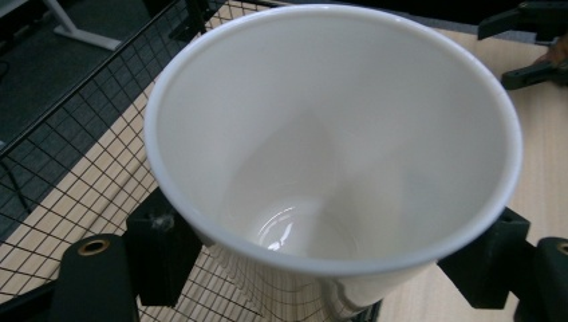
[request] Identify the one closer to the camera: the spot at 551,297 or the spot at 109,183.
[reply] The spot at 551,297
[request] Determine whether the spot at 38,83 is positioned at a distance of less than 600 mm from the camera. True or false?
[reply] False
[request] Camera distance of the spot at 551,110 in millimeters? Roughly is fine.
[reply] Approximately 341 mm
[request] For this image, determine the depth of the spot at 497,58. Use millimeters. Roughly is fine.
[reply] Approximately 397 mm
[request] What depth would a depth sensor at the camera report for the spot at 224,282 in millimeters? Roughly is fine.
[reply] Approximately 262 mm
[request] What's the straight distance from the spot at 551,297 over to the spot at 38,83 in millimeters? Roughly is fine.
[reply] Approximately 1961 mm
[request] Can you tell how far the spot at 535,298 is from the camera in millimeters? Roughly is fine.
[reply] Approximately 61 mm
